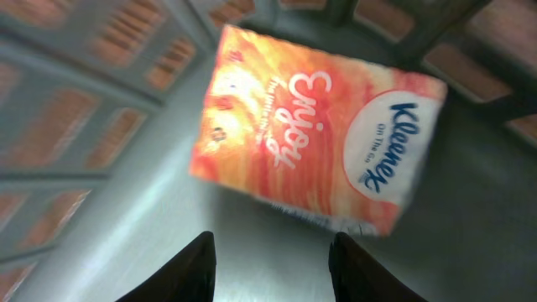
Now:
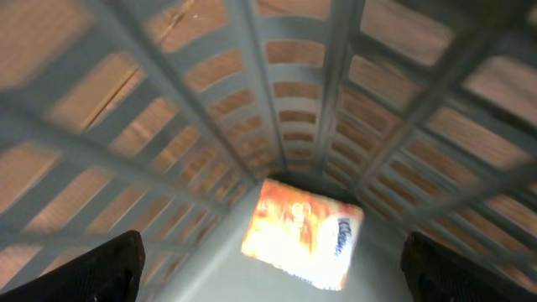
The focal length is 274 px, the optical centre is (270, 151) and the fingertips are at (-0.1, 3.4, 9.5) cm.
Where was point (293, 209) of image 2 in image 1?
[292, 88]
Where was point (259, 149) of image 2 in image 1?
out of view
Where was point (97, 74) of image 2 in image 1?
out of view
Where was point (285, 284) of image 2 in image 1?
[275, 231]
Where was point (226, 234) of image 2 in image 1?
[162, 152]
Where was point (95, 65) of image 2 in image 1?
out of view
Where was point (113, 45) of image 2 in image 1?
out of view
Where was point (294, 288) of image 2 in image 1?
[290, 237]
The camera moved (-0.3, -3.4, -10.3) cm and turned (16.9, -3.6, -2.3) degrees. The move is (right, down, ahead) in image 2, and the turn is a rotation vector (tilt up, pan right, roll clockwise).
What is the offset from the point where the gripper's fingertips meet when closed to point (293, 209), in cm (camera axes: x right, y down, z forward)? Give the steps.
In image 1: (292, 88)
Lens distortion: small
Corrected for the turn = (292, 88) rotated by (-16.9, 3.6, 2.3) degrees = (310, 171)
Disparity in y = 171 - 209 = -38 px
Pixels from centre = 171 - 151 = 20 px
Depth = (focal length × move down - pixels from centre × move ahead) / disparity = (274 × (-3.4) - 20 × (-10.3)) / (-38) = (-931.6 - (-206)) / (-38) = -725.6 / (-38) = 19.1 cm
Right of the camera = (x - centre x) × depth / focal length = (293 - 270) × 19.1 / 274 = 1.6 cm
Down from the camera = (y - centre y) × depth / focal length = (209 - 151) × 19.1 / 274 = 4.0 cm
Offset = (right, down, depth) - fingertips = (1.6, 4.0, 19.1) - (-0.1, 3.4, 9.5) = (1.7, 0.6, 9.6) cm
Between the fingers? no
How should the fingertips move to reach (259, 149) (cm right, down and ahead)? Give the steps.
In image 1: out of view, so can't triangulate
Estimated depth ≈ 17.6 cm
Right of the camera = (x - centre x) × depth / focal length = (259 - 270) × 17.6 / 274 = -0.7 cm
Down from the camera = (y - centre y) × depth / focal length = (149 - 151) × 17.6 / 274 = -0.1 cm
Offset = (right, down, depth) - fingertips = (-0.7, -0.1, 17.6) - (-0.1, 3.4, 9.5) = (-0.6, -3.5, 8.1) cm
Between the fingers? no
